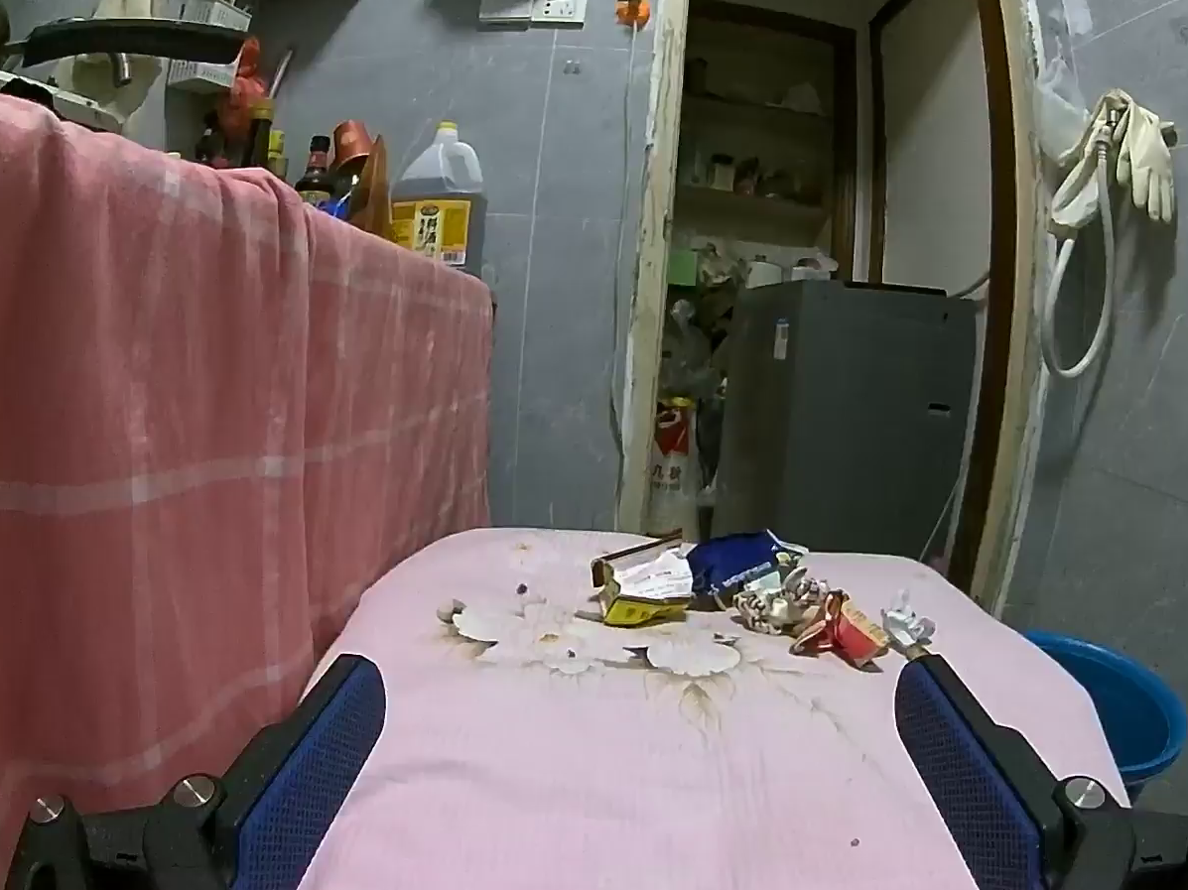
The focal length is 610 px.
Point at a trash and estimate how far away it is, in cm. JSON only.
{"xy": [643, 585], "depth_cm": 38.5}
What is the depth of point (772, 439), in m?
1.403
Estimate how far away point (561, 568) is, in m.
0.457
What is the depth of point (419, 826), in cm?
19.1
